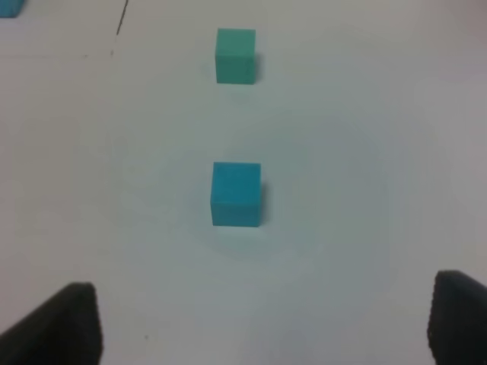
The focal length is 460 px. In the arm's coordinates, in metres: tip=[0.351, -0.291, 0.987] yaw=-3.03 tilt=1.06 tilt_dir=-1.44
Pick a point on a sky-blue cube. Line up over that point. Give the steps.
Sky-blue cube: pixel (237, 194)
Going straight down, the gripper lands: below the image
Offset right in the image ≈ -0.009 m
Offset up in the image ≈ 0.174 m
Image right, in the arm's axes = (cos(yaw), sin(yaw)) = (cos(-3.03), sin(-3.03)) = (-0.994, -0.111)
Image up, in the arm's axes = (-sin(yaw), cos(yaw)) = (0.111, -0.994)
Move = offset right × image right + offset up × image up = -0.009 × (-0.994, -0.111) + 0.174 × (0.111, -0.994) = (0.028, -0.172) m
Target = tip + move = (0.351, -0.291) + (0.028, -0.172) = (0.379, -0.463) m
Distance to move = √(0.028² + (-0.172)²) = 0.174 m
Already lined up (within 0.02 m)? 0.174 ≥ 0.02, so no
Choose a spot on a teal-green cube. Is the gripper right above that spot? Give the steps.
Teal-green cube: pixel (237, 55)
Going straight down, the gripper lands: below the image
Offset right in the image ≈ -0.007 m
Offset up in the image ≈ 0.345 m
Image right, in the arm's axes = (cos(yaw), sin(yaw)) = (cos(-3.03), sin(-3.03)) = (-0.994, -0.111)
Image up, in the arm's axes = (-sin(yaw), cos(yaw)) = (0.111, -0.994)
Move = offset right × image right + offset up × image up = -0.007 × (-0.994, -0.111) + 0.345 × (0.111, -0.994) = (0.045, -0.342) m
Target = tip + move = (0.351, -0.291) + (0.045, -0.342) = (0.396, -0.633) m
Distance to move = √(0.045² + (-0.342)²) = 0.345 m
Lined up (within 0.02 m)? 0.345 ≥ 0.02, so no
